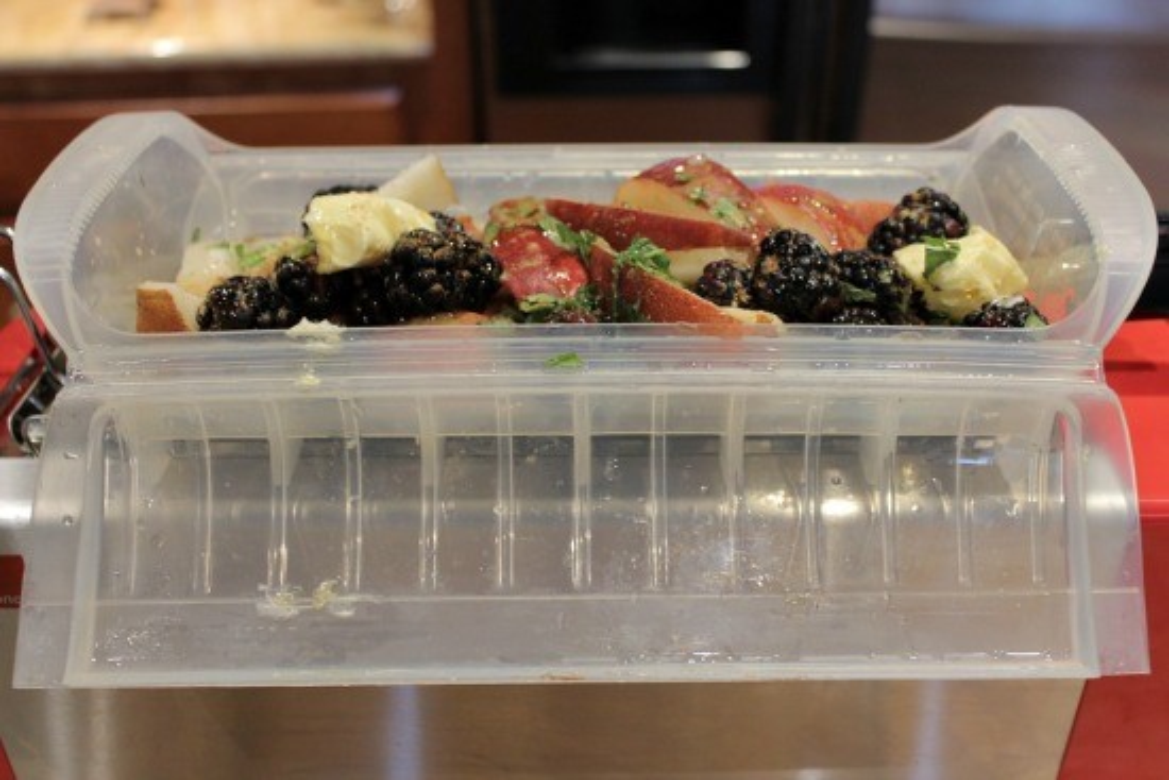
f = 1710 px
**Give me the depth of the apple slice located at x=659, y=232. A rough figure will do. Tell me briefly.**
Looks like 424 mm.

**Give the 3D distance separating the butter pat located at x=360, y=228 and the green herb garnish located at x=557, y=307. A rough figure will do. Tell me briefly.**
Just about 49 mm.

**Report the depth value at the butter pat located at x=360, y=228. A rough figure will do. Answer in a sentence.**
The butter pat located at x=360, y=228 sits about 397 mm away.

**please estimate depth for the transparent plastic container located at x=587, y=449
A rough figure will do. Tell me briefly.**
Looks like 379 mm.

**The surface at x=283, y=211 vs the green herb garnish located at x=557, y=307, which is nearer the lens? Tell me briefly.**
Closer: the green herb garnish located at x=557, y=307

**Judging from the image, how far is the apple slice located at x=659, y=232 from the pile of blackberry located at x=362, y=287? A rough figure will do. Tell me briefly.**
roughly 76 mm

